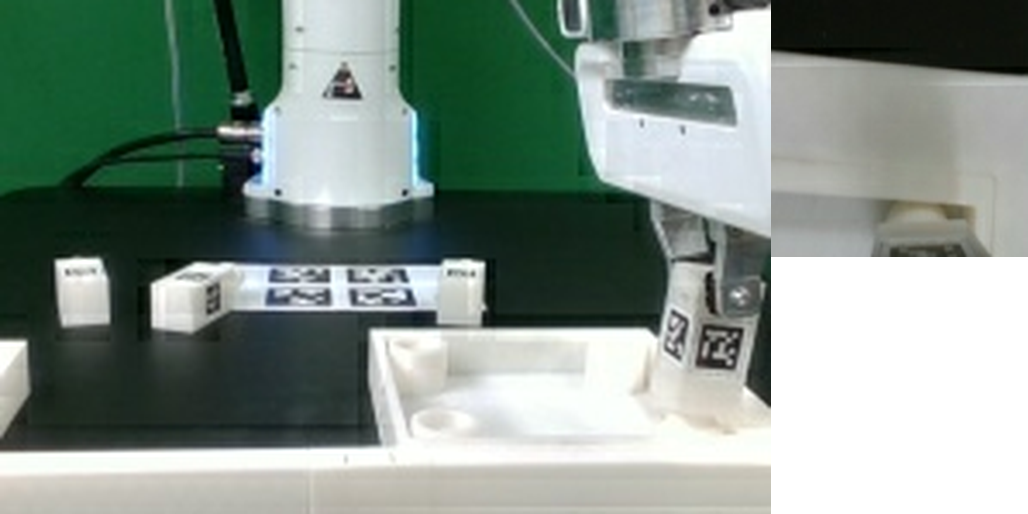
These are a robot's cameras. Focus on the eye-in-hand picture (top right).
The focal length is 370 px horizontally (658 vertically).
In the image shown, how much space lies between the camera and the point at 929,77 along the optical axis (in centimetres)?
13.2

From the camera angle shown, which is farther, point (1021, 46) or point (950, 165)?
point (1021, 46)

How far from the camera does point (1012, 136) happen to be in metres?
0.134

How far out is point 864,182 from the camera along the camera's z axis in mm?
134

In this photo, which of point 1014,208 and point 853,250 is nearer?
point 1014,208

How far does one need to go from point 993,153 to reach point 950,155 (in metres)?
0.016

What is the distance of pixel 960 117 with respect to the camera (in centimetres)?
13.3

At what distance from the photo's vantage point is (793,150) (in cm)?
13.2

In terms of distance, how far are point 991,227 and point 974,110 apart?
0.082 feet

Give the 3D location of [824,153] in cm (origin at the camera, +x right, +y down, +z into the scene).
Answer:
(-2.6, 0.5, 13.2)

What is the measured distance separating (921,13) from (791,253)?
80mm

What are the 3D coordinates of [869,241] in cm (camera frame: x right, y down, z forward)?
(-1.3, 2.8, 16.2)

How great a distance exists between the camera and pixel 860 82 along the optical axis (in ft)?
0.430

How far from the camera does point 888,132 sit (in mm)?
133

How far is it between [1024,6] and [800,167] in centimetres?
9.8

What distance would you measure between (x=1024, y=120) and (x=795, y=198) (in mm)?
94

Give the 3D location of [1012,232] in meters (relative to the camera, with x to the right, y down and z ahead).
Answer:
(0.042, 0.021, 0.136)

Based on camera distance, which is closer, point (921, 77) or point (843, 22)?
point (921, 77)

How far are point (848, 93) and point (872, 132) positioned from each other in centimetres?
1.1

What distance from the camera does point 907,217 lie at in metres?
0.141

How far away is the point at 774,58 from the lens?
130 mm
